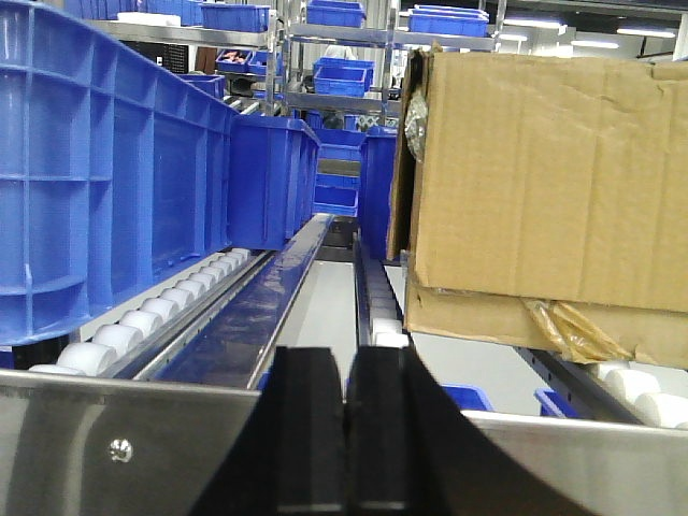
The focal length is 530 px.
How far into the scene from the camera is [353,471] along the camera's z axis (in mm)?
76

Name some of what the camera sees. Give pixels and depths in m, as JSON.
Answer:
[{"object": "cardboard box", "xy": [548, 173], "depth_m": 0.338}]

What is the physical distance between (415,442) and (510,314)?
288 mm

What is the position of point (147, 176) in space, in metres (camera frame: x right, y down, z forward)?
(-0.137, -0.044, 0.375)

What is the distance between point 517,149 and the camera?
0.339 m

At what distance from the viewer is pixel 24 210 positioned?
0.841 ft

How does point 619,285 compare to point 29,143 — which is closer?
point 29,143

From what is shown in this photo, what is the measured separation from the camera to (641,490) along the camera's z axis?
0.223 meters

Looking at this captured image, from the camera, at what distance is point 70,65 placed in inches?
10.97

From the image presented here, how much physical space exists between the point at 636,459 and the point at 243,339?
0.224 meters

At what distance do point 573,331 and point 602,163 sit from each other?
0.107 m

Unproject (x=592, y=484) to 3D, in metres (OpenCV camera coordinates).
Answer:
(0.103, 0.102, 0.223)

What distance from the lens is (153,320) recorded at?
0.326 meters

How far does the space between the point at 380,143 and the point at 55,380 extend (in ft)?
1.764

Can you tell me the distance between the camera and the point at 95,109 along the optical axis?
0.306 metres

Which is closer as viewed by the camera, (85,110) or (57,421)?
(57,421)

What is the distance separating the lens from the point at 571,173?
0.337m

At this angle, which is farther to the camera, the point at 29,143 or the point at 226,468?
the point at 29,143
